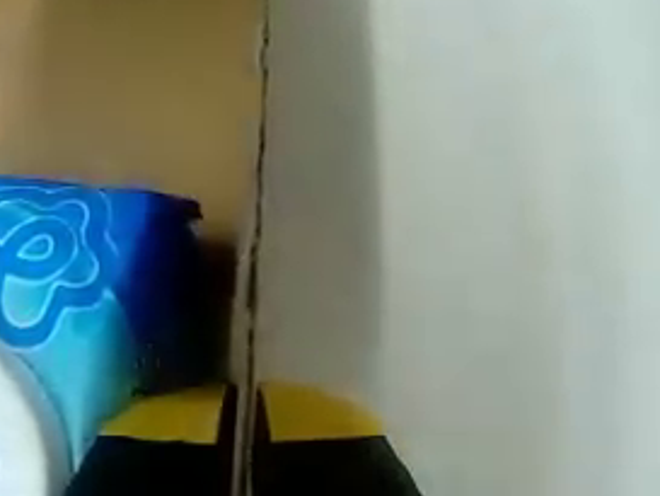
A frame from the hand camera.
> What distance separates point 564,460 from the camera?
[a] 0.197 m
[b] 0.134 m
[b]
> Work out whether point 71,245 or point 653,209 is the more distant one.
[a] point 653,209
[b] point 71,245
[a]
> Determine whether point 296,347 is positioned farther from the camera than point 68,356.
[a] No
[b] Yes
[b]
